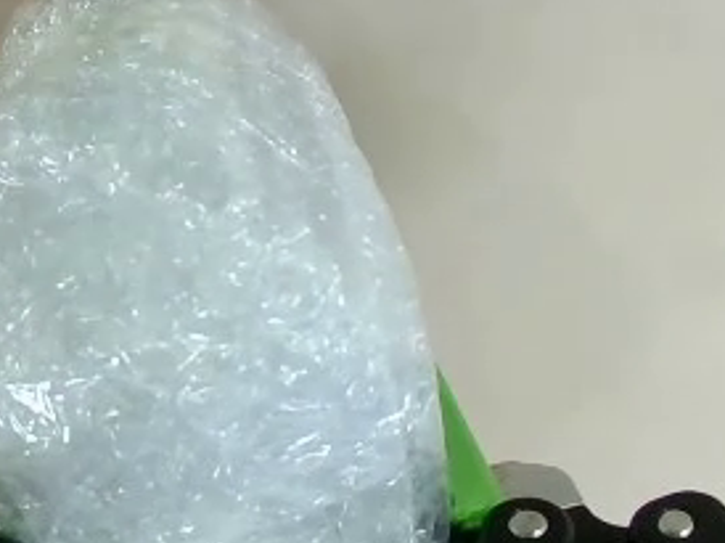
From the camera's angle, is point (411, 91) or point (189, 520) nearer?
point (189, 520)

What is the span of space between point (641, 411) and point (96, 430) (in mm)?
212

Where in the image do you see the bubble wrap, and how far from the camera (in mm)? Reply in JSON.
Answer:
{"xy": [165, 340], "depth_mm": 92}

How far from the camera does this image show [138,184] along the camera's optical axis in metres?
0.092

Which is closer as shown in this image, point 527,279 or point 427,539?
point 427,539

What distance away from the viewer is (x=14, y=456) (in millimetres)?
92

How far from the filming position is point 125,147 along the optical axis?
0.093m

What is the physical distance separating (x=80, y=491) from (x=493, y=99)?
14.0cm

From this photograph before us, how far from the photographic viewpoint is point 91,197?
3.58 inches

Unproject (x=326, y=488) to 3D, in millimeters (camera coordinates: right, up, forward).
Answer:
(-3, -24, 105)

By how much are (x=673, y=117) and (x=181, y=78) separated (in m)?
0.154

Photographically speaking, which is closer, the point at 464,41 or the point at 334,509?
the point at 334,509

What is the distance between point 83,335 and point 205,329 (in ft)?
0.039

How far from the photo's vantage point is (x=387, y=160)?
0.685ft

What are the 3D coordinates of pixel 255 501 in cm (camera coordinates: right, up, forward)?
(-1.1, -2.5, 10.2)

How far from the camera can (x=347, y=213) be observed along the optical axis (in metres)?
0.106

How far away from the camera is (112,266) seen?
91 millimetres

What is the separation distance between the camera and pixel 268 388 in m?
0.097
